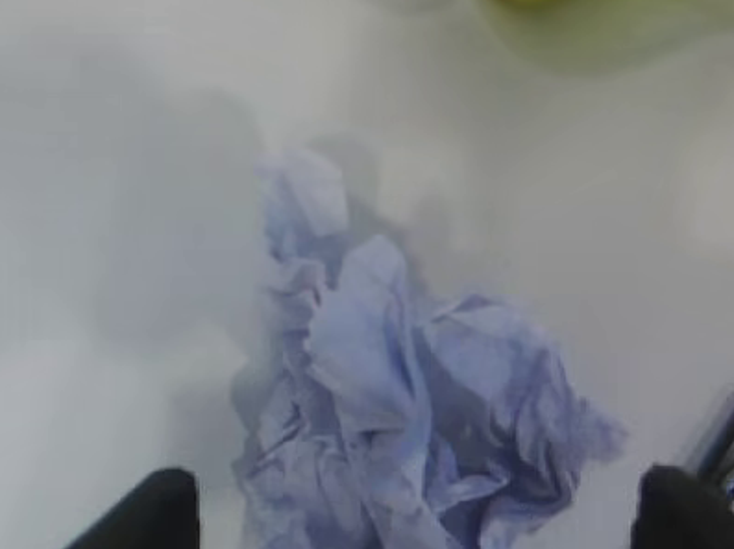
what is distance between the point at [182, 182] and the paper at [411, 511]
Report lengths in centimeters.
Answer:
roughly 9.1 cm
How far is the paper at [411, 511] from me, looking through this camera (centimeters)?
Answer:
roughly 15.2 cm
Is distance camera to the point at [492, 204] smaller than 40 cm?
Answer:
yes
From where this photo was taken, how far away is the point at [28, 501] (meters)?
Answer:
roughly 0.186 m
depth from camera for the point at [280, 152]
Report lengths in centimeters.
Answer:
roughly 20.9 cm
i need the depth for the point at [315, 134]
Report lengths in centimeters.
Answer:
roughly 21.2 cm
